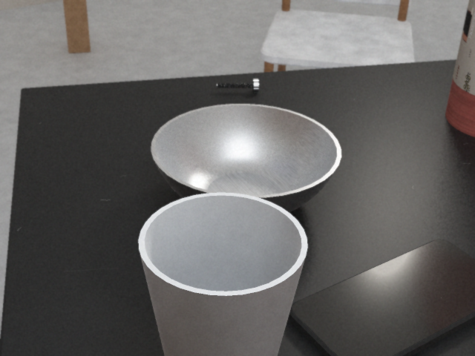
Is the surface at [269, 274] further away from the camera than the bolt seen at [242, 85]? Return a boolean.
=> false
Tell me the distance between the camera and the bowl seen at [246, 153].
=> 58.6 cm
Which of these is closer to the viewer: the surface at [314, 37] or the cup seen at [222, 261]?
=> the cup seen at [222, 261]
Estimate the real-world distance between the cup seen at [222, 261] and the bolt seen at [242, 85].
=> 34.3 cm
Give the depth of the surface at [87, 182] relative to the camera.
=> 56.3 cm
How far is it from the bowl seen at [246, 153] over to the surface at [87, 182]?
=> 13.5 cm
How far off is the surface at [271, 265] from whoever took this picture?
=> 38.8 cm
